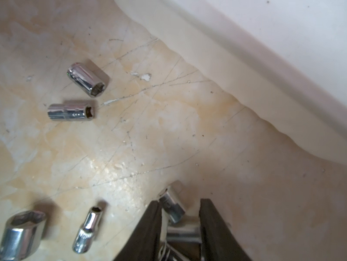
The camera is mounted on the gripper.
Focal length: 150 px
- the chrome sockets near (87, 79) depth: 10.3 centimeters.
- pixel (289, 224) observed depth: 10.9 centimeters.
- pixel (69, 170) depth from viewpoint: 11.4 centimeters.
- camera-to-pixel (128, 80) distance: 11.4 centimeters.
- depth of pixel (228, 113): 11.1 centimeters.
